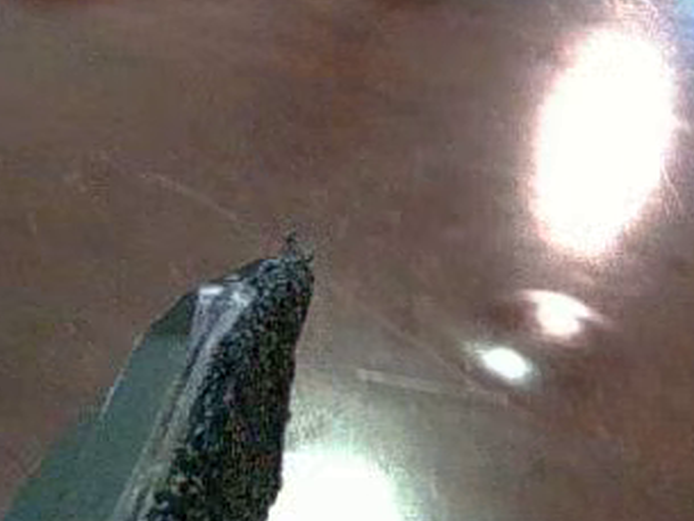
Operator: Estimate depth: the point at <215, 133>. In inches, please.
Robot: Its depth is about 11.2 inches.
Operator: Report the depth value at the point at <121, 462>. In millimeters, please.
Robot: Its depth is about 77 millimeters.
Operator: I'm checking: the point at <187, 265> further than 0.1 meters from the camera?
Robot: Yes
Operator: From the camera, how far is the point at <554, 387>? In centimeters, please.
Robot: Maybe 22.1 centimeters.
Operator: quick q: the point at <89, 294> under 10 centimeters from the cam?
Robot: No
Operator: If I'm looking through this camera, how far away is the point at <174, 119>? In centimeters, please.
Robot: Estimated at 28.7 centimeters.
